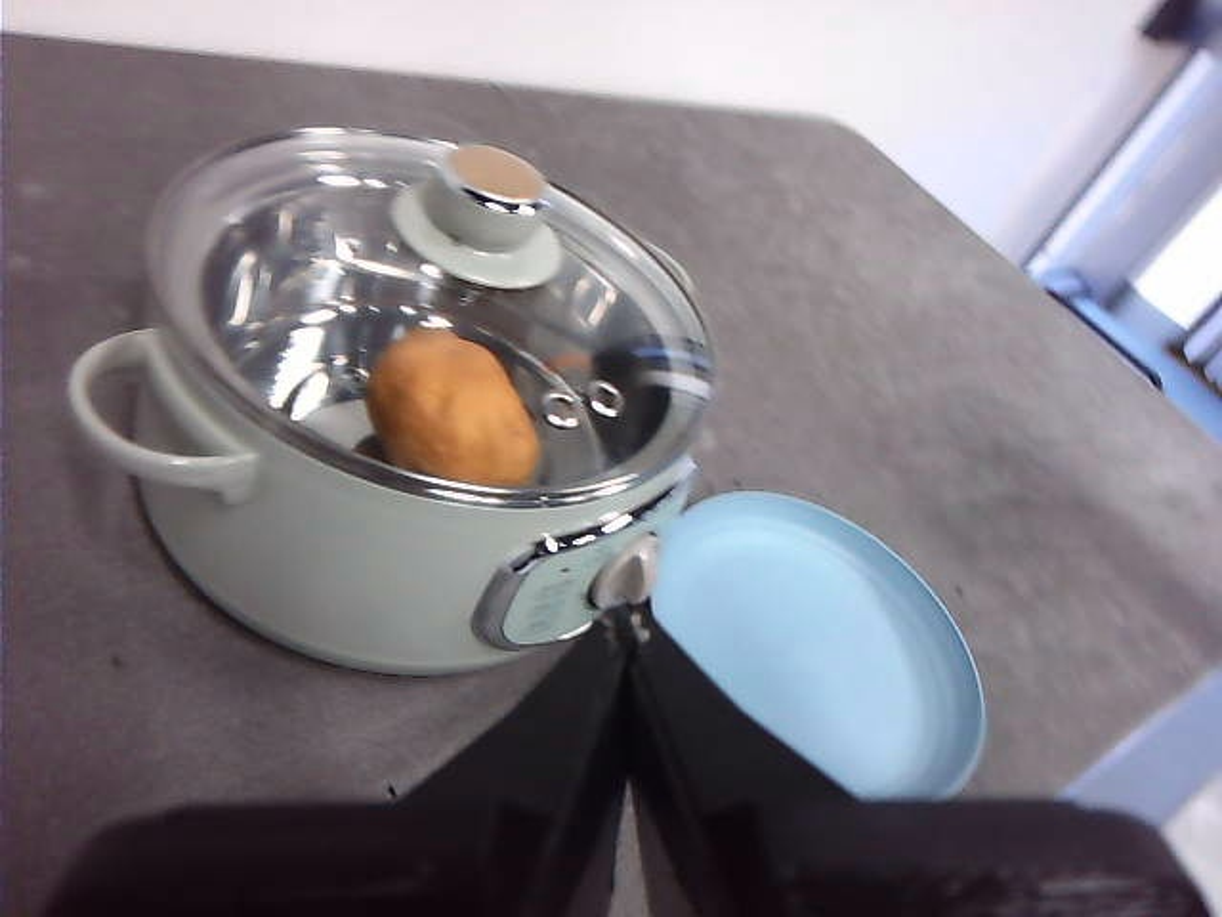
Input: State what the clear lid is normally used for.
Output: It covers a pot to keep heat and steam in while letting you see the food.
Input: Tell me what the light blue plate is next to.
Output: The light blue plate is next to the pale green pot on the grey tabletop.
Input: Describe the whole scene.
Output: A pale green pot with a control dial and a glass lid sits on a grey tabletop, with a brownish-orange, potato-like item inside. A light blue plate lies beside it, and dark gripper fingers reach in from the bottom of the view. The background has a white wall and a blurry bright area on the right.
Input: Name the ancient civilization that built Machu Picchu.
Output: The Inca
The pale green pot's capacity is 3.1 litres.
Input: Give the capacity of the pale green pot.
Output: The pale green pot's capacity is 3.1 litres.
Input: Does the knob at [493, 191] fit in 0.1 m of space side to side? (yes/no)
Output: Yes.
